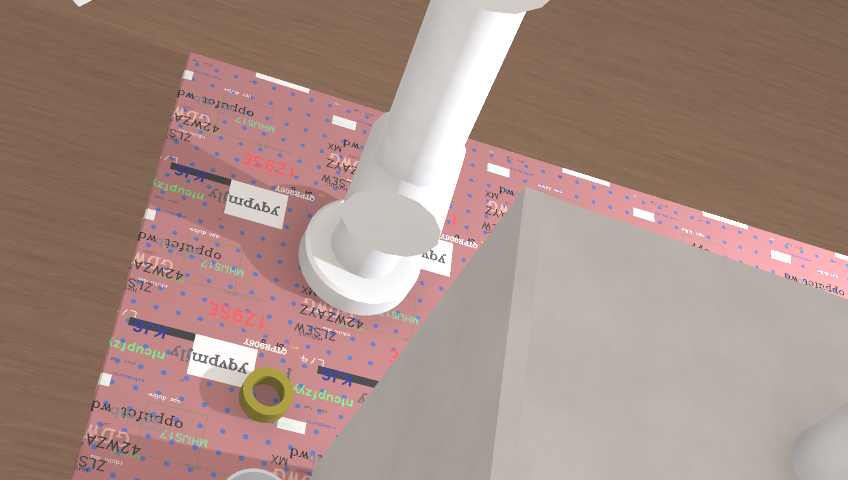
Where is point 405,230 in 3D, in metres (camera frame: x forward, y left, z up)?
(1.195, 0.018, 0.009)

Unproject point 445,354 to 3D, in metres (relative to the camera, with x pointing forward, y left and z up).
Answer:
(0.871, -0.015, -0.079)

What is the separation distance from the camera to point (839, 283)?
159.2cm

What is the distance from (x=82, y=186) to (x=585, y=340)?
1705mm

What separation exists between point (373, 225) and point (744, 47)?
2.192m

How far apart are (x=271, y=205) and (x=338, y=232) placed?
0.337 ft

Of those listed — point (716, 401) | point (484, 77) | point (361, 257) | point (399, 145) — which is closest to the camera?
point (716, 401)

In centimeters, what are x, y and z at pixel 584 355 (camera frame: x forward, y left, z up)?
(76.0, -9.7, -7.0)

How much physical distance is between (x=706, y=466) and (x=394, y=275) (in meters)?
0.612

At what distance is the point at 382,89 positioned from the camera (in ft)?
8.775

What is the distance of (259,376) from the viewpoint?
1.223 metres

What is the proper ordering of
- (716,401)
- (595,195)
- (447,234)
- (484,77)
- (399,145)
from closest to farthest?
1. (716,401)
2. (484,77)
3. (399,145)
4. (447,234)
5. (595,195)

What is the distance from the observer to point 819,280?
5.192 feet

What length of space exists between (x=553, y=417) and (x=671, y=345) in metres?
0.105

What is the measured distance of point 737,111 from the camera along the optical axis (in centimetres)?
303.1

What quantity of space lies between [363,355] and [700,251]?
0.534 meters

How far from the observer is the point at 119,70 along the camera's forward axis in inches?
96.99

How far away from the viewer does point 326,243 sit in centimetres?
131.1

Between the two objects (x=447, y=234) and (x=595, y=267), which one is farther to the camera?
(x=447, y=234)

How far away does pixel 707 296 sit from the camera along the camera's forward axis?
81.9 centimetres

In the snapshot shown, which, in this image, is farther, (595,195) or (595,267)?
(595,195)

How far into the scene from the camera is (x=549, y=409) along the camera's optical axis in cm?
73.2
